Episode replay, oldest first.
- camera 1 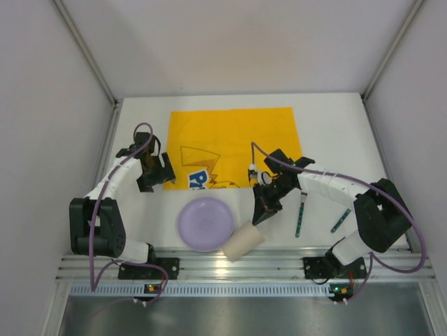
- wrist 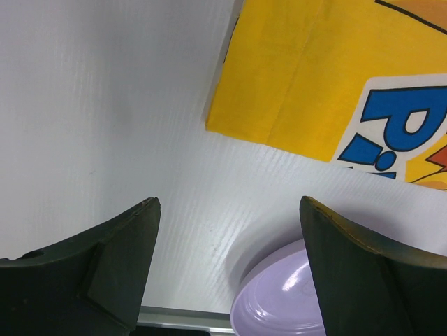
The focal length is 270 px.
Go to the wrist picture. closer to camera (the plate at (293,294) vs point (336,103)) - point (336,103)
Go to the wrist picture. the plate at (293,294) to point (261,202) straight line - 14.0 cm
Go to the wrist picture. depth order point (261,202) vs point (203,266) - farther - point (203,266)
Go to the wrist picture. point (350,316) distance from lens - 8.7 cm
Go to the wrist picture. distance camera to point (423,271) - 5.4 cm
